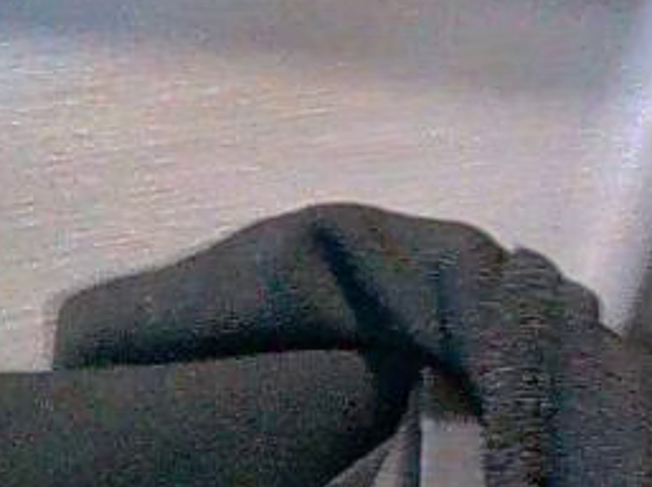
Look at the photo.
[request] Camera distance of the spot at (607,485)? Answer in inches.
[reply] 3.0 inches
[request] Camera distance of the spot at (374,287)? Answer in inches.
[reply] 4.2 inches
[request] Camera distance of the spot at (447,412)? Answer in inches.
[reply] 3.4 inches
[request] Camera distance of the spot at (117,348)? Answer in inches.
[reply] 5.1 inches
